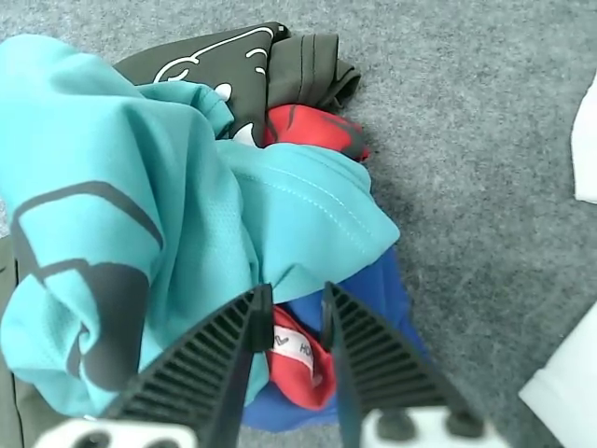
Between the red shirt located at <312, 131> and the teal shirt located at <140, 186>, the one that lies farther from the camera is the red shirt.
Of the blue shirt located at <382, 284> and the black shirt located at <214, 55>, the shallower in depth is the blue shirt.
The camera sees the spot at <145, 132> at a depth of 123 mm.
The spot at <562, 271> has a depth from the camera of 217 mm.
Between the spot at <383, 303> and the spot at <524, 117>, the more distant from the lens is the spot at <524, 117>.
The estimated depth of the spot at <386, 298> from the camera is 184 mm.
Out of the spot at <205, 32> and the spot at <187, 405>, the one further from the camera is the spot at <205, 32>.
